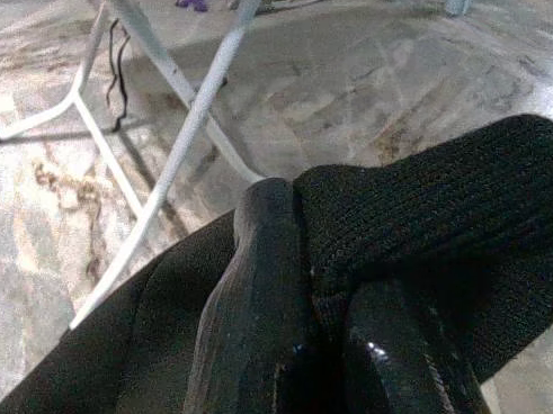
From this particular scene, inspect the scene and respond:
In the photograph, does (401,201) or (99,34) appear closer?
(401,201)

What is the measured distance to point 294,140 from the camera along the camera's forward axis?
1.16 meters

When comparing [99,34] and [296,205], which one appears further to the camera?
[99,34]

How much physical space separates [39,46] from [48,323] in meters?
0.83

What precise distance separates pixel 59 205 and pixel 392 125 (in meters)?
0.85

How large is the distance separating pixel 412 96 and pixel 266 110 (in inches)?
17.81

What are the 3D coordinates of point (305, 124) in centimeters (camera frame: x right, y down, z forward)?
(7.7, -21.9, 119.6)

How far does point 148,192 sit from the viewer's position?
3.306 ft

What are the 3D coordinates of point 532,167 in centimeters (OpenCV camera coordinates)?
(3.5, -0.6, 6.2)

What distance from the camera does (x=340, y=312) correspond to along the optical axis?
62 mm

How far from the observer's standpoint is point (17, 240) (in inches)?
35.88

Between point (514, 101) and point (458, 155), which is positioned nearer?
point (458, 155)

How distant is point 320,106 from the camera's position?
1.25m

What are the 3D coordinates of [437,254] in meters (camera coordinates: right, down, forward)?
(0.022, 0.007, 0.063)

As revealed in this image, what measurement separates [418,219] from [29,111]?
124.4 cm

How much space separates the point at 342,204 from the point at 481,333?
3.4 cm

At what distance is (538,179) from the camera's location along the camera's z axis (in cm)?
6.1

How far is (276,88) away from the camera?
4.174 ft

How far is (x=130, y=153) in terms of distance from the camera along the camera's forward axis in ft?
3.49

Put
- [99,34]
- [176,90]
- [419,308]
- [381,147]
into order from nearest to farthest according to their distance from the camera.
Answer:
[419,308] → [176,90] → [99,34] → [381,147]

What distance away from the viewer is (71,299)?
85.6cm

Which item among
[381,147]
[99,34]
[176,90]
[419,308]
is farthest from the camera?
[381,147]

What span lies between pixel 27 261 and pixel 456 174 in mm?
977
